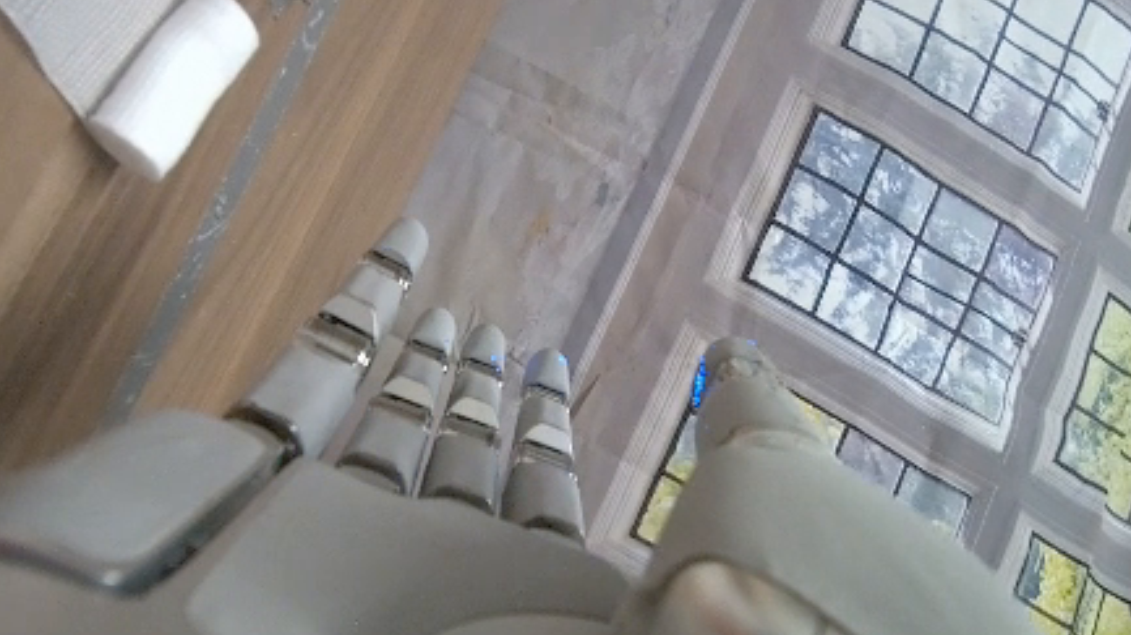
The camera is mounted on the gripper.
[request] How long is the roll?
[reply] about 57 millimeters
[request] distance camera the roll
[reply] about 167 millimeters
